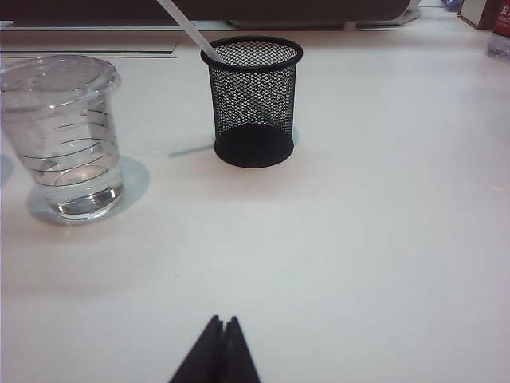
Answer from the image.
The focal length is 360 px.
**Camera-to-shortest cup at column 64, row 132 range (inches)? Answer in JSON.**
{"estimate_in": 9.6}

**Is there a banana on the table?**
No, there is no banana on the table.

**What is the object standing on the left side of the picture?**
A clear cup

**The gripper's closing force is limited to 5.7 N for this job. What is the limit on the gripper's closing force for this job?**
The gripper's closing force is limited to 5.7 N.

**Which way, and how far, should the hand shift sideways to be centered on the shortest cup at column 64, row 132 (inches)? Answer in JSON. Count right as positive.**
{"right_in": -4.9}

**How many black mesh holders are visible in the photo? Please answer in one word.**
One

